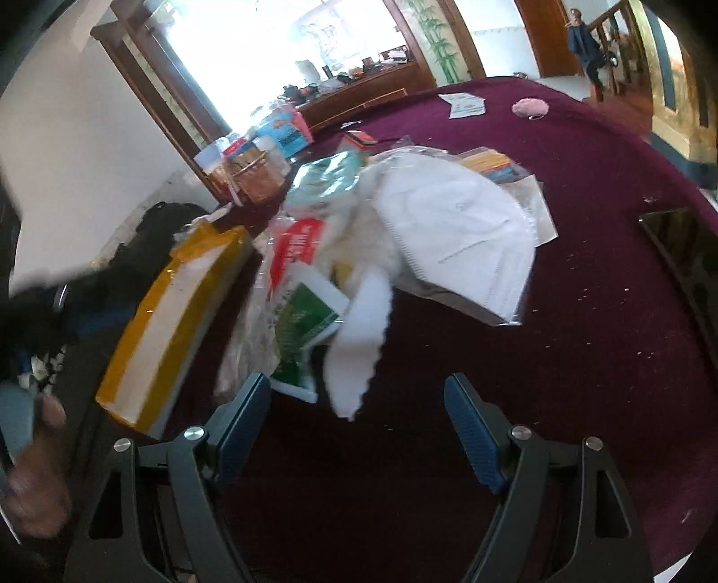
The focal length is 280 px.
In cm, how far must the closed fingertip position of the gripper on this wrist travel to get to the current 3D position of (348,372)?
2.6

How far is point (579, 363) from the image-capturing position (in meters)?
0.104

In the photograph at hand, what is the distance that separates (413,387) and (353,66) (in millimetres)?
1433

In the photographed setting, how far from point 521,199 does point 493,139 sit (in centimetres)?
16.5

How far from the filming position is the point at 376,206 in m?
0.180

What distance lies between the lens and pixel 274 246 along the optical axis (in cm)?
19.9

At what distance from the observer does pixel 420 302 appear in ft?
0.580

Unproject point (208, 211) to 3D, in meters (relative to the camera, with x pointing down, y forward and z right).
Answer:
(-0.634, 1.670, -1.047)

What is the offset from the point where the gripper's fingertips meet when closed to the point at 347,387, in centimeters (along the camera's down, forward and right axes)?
(1.2, 2.3, -0.7)

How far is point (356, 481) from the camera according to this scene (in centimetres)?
12.1

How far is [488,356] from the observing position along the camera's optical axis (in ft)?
0.437

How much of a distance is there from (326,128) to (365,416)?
750mm

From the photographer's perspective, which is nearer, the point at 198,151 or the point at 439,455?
the point at 439,455

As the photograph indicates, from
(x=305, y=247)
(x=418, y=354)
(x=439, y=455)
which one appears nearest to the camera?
(x=439, y=455)

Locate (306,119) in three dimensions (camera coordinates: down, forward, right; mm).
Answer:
(-888, 1112, -249)

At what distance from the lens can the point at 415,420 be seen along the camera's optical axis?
130 mm

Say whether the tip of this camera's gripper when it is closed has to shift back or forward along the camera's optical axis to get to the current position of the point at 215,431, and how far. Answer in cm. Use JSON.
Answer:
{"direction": "back", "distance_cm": 5.8}

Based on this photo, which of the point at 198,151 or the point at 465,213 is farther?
the point at 198,151

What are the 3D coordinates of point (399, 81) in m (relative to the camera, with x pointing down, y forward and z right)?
(-0.973, 0.924, 0.186)

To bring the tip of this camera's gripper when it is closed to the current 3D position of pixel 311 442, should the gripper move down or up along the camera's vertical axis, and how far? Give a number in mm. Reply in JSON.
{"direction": "down", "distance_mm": 46}

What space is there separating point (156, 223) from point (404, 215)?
1594 mm

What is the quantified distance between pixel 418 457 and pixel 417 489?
17 millimetres

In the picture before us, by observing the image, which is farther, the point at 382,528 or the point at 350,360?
the point at 350,360

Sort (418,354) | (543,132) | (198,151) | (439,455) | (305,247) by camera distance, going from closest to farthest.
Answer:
(439,455) < (418,354) < (305,247) < (543,132) < (198,151)

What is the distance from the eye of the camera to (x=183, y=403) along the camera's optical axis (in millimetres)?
218

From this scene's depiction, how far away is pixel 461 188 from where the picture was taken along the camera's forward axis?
0.570 ft

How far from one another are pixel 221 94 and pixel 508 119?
5.569ft
